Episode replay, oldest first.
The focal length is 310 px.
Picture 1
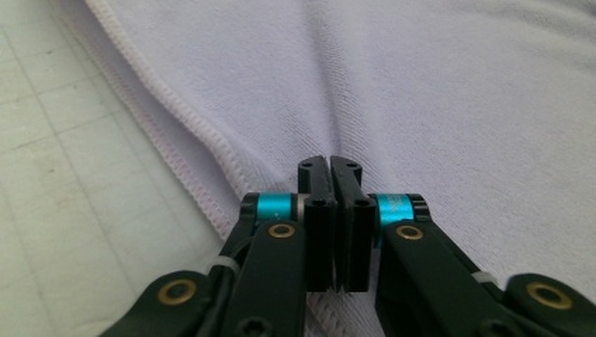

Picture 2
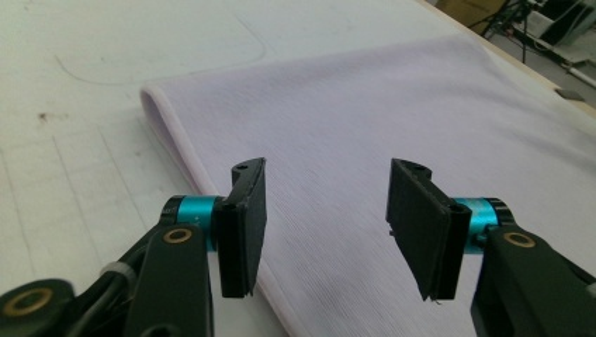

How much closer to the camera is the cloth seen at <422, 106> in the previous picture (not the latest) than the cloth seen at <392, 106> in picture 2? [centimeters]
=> 9.2
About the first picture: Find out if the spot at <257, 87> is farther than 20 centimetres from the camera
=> Nope.
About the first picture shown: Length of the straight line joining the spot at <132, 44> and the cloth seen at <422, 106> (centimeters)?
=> 13.8
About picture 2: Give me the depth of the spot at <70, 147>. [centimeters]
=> 14.8
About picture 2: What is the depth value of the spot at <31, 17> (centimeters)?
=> 20.3
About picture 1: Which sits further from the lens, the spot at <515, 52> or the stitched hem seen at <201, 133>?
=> spot at <515, 52>
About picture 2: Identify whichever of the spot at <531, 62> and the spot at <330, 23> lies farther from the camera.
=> spot at <531, 62>
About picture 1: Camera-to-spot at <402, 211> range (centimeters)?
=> 8.0
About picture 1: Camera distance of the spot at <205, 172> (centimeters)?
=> 9.7
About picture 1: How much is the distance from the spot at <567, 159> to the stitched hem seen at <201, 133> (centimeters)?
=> 18.1
